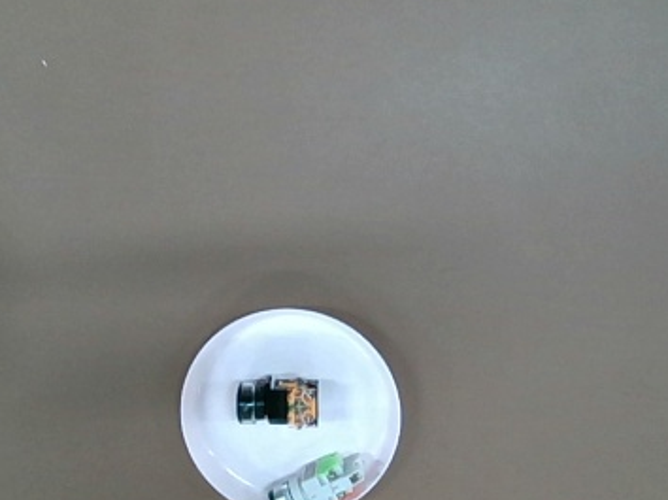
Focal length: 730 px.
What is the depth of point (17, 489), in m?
0.65
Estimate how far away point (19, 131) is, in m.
0.59
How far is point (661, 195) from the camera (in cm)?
57.6
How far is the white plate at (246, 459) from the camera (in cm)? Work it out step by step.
Physical span ≈ 18.3 cm
Opposite edges: (182, 414), (399, 414)
Apparent span = 399 - 182 = 217 px
Depth = focal length · physical span / apparent span = 730 · 18.3 / 217 = 61.6 cm
